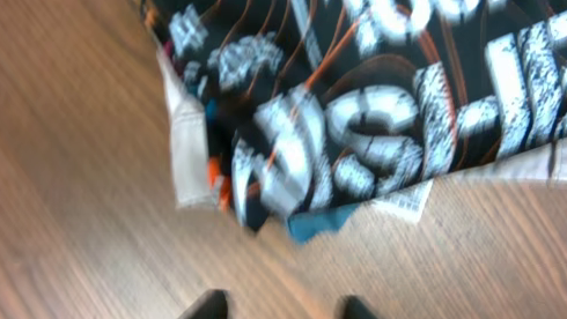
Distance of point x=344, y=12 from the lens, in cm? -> Approx. 13.4 cm.
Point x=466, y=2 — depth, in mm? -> Approx. 143 mm.
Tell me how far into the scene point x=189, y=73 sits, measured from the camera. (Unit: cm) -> Approx. 14.3 cm.
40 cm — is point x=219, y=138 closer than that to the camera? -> Yes.
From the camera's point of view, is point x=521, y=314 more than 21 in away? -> No.
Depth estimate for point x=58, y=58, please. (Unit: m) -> Approx. 0.258 m.
